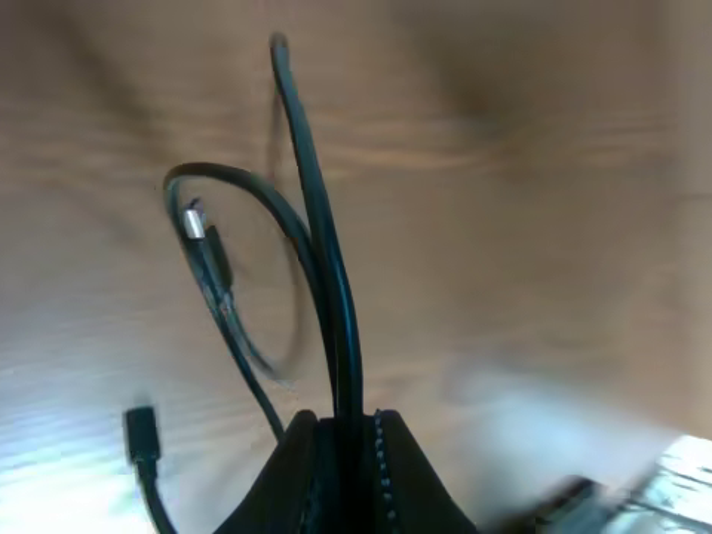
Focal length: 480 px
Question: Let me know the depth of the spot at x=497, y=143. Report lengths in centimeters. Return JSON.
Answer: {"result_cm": 50.5}

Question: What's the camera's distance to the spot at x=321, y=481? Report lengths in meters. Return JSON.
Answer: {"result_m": 0.075}

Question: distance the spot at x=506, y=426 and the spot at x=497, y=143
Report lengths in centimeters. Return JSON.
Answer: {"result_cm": 29.9}

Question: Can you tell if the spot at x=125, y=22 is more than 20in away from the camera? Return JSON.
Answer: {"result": false}

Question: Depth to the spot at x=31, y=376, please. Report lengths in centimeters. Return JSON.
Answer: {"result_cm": 26.8}

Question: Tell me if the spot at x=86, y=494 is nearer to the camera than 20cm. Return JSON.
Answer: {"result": false}

